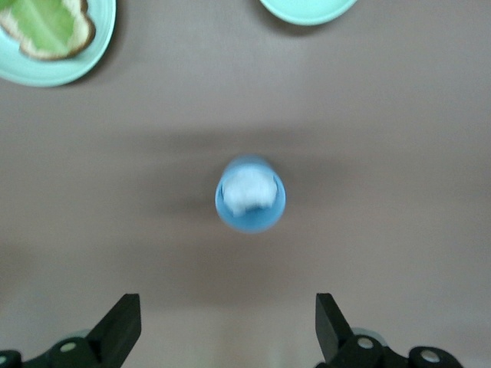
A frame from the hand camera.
Can the hand, opened 14 centimeters, get around the sky-blue cup at (256, 220)?
A. No B. Yes
B.
Quick one: depth of the sky-blue cup at (256, 220)?
A. 18.1 centimeters B. 37.8 centimeters
B.
